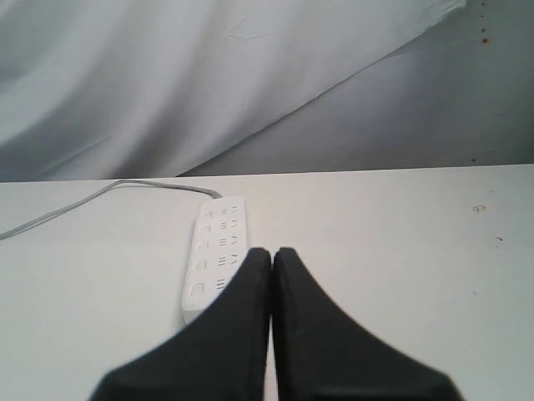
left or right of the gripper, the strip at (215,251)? Left
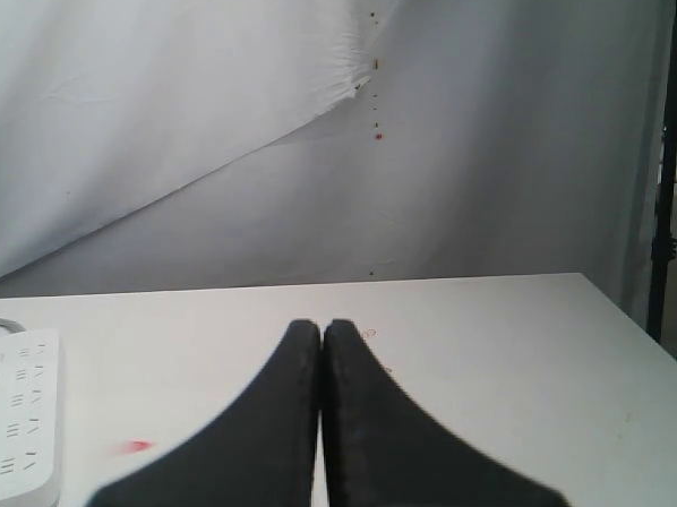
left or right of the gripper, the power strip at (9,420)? Left
